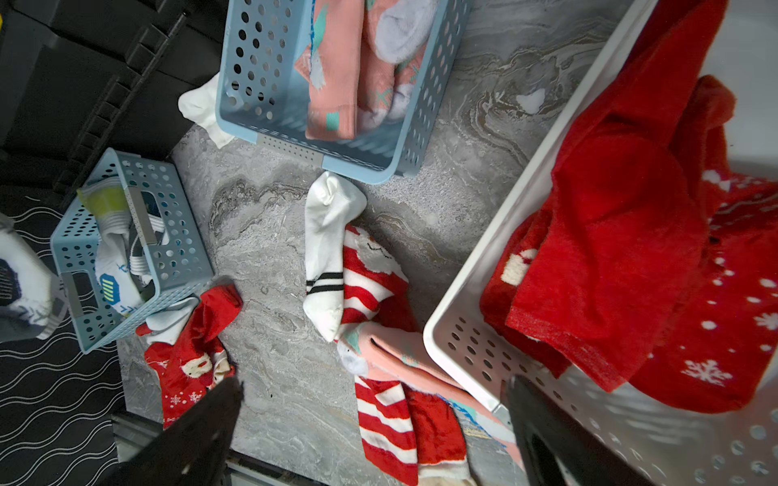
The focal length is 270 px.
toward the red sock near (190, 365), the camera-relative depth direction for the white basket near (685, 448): farther
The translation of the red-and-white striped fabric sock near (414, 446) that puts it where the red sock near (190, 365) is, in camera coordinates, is 31.3 centimeters to the left, 2.7 centimeters up and 11.7 centimeters forward.
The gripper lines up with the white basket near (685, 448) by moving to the right.
